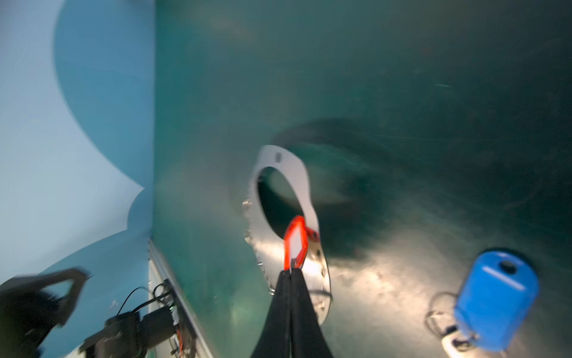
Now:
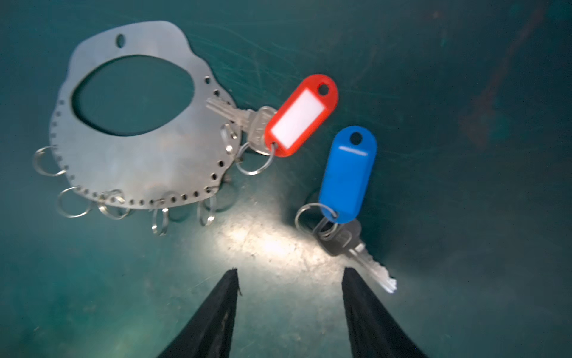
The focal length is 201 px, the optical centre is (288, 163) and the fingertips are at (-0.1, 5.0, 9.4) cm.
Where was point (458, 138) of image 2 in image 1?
out of view
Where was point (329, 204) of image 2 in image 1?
[468, 321]
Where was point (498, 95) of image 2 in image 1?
out of view
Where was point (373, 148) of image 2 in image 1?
[533, 284]
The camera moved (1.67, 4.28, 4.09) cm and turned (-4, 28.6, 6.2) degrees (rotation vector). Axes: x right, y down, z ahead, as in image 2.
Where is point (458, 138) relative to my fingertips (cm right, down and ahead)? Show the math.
Match in image 1: out of view, so can't triangulate
Depth ~ 9.4 cm
Right of the camera = (x - centre x) * depth / focal length = (458 - 288) * 9.4 / 201 = 8.0 cm
Down from the camera = (y - centre y) * depth / focal length = (138 - 163) * 9.4 / 201 = -1.2 cm
From the fingertips = (right, down, depth) - fingertips = (8.0, -1.2, 9.4) - (-0.1, 5.0, 9.4) = (8.1, -6.2, 0.0) cm
Between the fingers? no
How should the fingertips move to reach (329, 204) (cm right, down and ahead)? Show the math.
Match in image 1: (468, 321)
Lens distortion: small, but non-square pixels can throw off triangulation
Depth ~ 10.6 cm
Right of the camera ~ 2.2 cm
Down from the camera ~ 2.0 cm
From the fingertips = (right, down, depth) - fingertips = (2.2, 2.0, 10.6) - (-0.1, 5.0, 9.4) = (2.3, -3.0, 1.2) cm
Between the fingers? no
